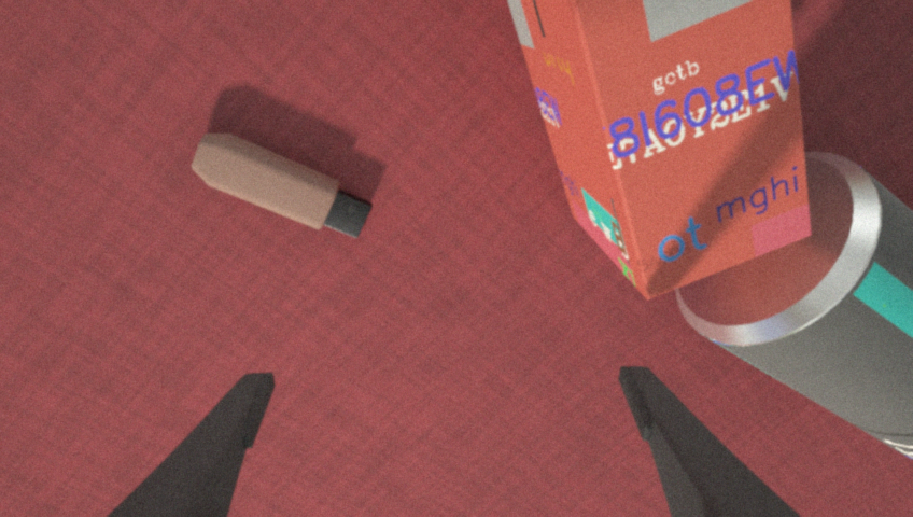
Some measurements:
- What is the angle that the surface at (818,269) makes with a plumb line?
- About 0°
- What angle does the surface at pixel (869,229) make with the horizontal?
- About 53°
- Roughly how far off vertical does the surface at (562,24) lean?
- About 0°
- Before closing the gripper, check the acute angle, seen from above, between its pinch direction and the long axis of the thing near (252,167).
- About 28°
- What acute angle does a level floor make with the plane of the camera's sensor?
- About 26°
